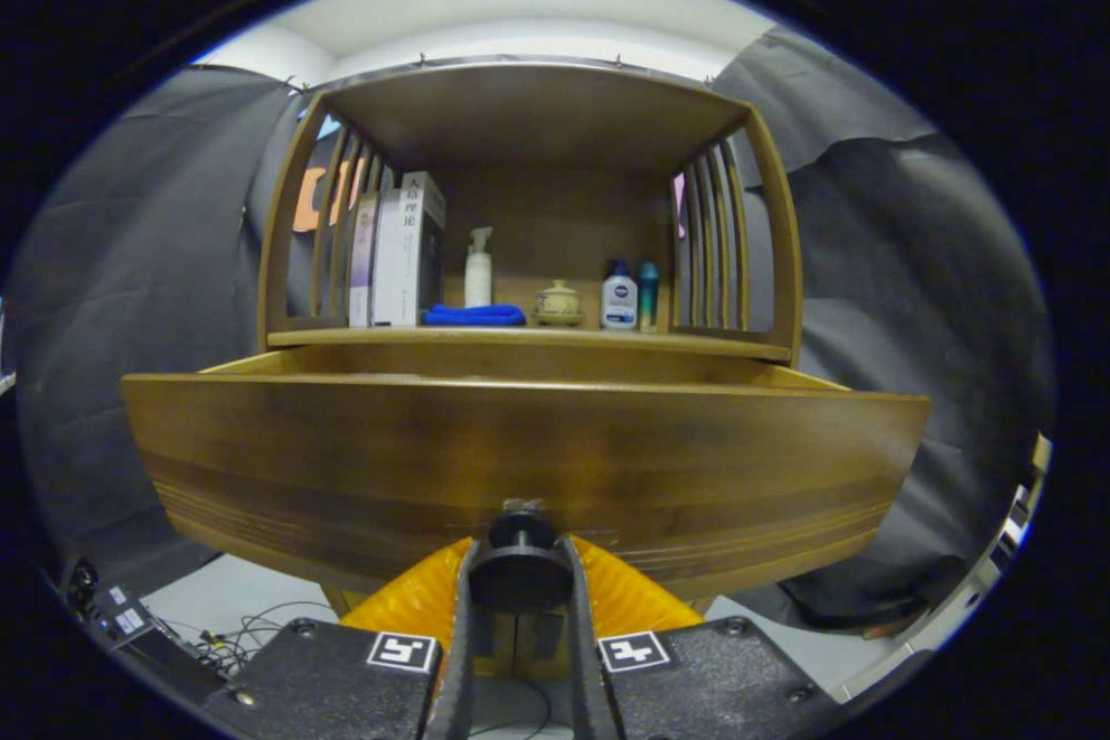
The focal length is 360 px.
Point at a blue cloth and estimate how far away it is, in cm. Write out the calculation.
Position in the image: (499, 314)
Edges: (424, 315), (524, 315)
Size in the image = 524 - 424 = 100 px
Real size ≈ 14.1 cm
Distance = focal length · real size / size in the image = 360 · 14.1 / 100 = 50.8 cm
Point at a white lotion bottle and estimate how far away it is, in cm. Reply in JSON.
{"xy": [479, 261], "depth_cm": 56.7}
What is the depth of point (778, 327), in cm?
30.4
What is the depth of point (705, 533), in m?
0.15
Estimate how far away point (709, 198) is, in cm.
41.8
